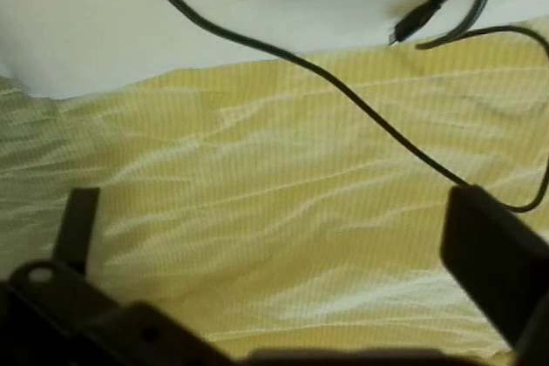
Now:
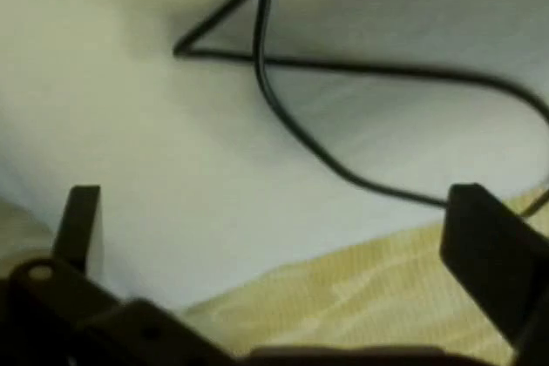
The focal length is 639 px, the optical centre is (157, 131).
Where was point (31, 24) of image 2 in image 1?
out of view
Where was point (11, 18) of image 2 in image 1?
out of view
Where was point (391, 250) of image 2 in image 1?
[285, 83]
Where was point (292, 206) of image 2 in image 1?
[202, 1]
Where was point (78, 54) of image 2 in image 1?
out of view
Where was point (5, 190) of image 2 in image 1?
out of view
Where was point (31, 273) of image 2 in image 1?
on the gripper
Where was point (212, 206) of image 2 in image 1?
out of view
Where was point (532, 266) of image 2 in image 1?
on the gripper
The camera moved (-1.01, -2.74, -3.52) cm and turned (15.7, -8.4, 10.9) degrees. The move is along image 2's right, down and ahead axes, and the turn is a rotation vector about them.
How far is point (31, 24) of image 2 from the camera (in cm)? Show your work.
Match in image 1: out of view, so can't triangulate
Estimated depth: about 31.6 cm
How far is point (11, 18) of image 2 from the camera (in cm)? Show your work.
Match in image 1: out of view, so can't triangulate
Estimated depth: about 31.8 cm
